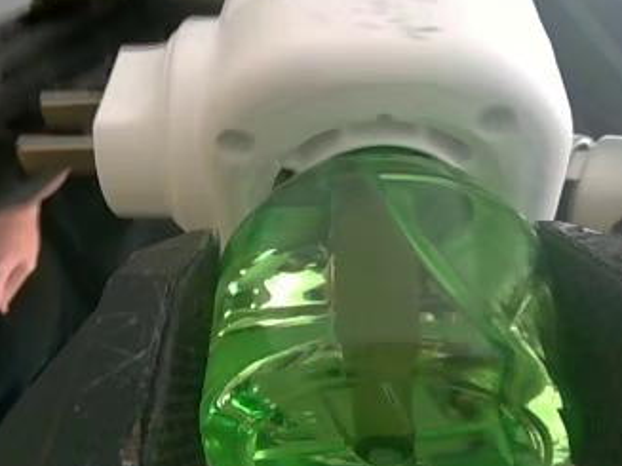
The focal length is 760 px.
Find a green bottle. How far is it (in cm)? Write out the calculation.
Pixel: (381, 394)
Endpoints: (210, 360), (550, 322)
Size in pixels = √((550 - 210)² + (360 - 322)²) = 342 px
True size ≈ 3.9 cm
Depth = focal length · true size / size in pixels = 760 · 3.9 / 342 = 8.7 cm
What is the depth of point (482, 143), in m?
0.100
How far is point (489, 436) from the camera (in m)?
0.085
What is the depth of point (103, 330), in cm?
7.4
